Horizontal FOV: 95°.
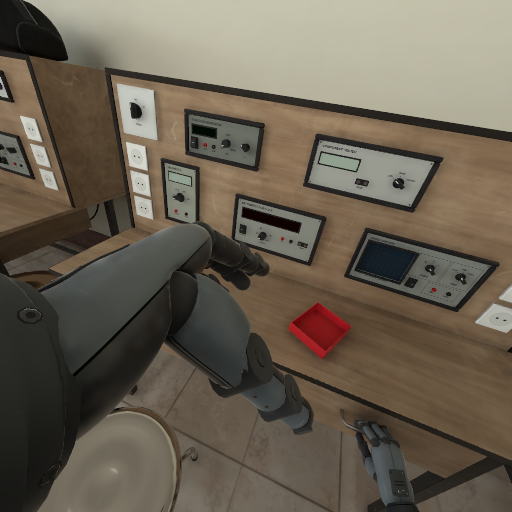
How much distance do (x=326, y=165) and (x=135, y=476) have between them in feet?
2.97

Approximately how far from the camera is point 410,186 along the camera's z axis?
0.60 metres

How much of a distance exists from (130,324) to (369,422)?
69.7 centimetres

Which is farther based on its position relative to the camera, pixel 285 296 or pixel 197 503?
pixel 197 503

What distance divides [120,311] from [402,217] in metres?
0.74

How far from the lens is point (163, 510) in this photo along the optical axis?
19.65 inches

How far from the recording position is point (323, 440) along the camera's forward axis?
3.644 ft

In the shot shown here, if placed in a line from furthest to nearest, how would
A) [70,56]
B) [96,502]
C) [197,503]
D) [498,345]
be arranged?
[70,56]
[197,503]
[498,345]
[96,502]

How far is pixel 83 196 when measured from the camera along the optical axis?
1.12m

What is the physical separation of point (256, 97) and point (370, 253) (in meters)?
0.55

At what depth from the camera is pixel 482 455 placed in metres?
0.52

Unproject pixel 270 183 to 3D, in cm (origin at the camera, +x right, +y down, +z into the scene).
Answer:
(4.5, -22.7, 72.3)

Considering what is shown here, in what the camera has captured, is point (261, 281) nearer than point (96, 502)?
No

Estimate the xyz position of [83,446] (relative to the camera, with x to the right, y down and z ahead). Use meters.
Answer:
(-0.424, 0.468, 0.569)

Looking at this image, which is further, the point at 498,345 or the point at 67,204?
the point at 67,204

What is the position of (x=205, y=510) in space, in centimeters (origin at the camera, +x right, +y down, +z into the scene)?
(-19.0, 95.7, 87.0)

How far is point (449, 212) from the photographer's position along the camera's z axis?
1.972 ft

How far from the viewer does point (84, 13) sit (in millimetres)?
1136

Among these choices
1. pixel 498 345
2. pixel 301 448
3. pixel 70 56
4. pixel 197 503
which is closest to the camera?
pixel 498 345

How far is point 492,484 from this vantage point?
1061 millimetres

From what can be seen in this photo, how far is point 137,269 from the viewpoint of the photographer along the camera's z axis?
0.07 metres

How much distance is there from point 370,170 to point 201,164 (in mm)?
515

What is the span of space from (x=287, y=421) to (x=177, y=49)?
1.47 meters
